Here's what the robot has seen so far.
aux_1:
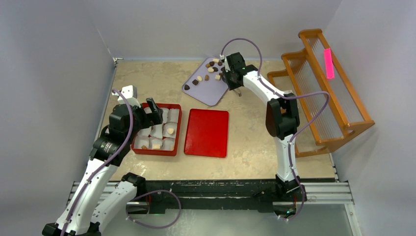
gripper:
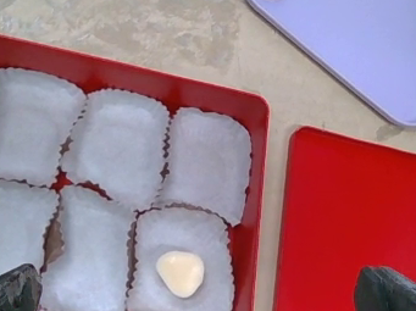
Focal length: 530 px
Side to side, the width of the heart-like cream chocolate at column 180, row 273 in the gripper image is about 1.3 in.
